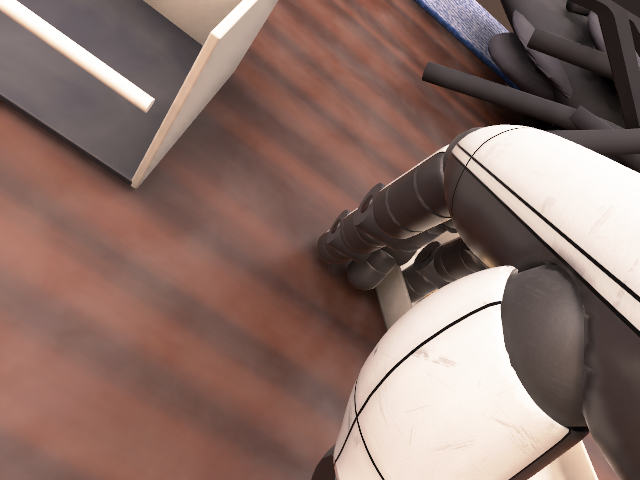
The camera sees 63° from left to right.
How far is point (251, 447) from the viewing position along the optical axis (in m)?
0.22

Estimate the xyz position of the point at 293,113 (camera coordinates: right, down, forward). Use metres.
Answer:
(-0.017, -0.083, 0.344)

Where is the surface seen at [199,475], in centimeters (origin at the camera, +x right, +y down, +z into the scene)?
(-4.6, 9.0, 19.9)

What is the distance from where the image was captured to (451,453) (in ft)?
0.34

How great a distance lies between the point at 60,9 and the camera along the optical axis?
26.7cm

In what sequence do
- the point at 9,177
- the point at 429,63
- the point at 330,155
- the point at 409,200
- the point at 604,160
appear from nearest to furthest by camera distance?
the point at 604,160, the point at 409,200, the point at 9,177, the point at 330,155, the point at 429,63

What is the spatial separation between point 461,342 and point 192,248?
0.564 feet

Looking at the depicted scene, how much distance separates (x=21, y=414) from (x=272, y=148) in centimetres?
19.4

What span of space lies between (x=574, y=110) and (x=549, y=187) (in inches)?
13.33

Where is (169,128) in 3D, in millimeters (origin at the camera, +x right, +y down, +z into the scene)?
(-61, -45, 212)

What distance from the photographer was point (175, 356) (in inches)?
8.53

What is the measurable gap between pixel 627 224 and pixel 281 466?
0.17 m

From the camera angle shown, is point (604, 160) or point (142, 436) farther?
point (142, 436)

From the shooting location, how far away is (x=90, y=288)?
0.21 metres

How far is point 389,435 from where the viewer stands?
10.9 centimetres

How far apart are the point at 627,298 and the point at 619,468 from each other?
1.06 inches

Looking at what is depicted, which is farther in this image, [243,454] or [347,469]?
[243,454]

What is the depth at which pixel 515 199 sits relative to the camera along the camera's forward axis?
12.1 cm

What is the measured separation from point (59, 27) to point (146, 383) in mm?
183

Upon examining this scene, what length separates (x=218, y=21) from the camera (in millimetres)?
303

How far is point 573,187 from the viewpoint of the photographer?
4.30 inches

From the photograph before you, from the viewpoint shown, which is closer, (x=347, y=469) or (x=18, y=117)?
(x=347, y=469)

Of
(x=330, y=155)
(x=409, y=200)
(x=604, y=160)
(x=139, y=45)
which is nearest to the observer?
(x=604, y=160)
